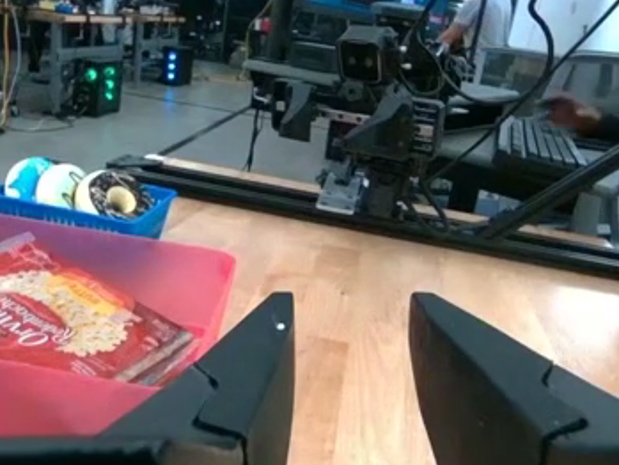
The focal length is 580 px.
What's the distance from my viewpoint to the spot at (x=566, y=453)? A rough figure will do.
0.06 meters

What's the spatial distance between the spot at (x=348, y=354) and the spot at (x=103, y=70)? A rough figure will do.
4.70 meters

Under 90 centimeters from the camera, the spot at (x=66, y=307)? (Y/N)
Y

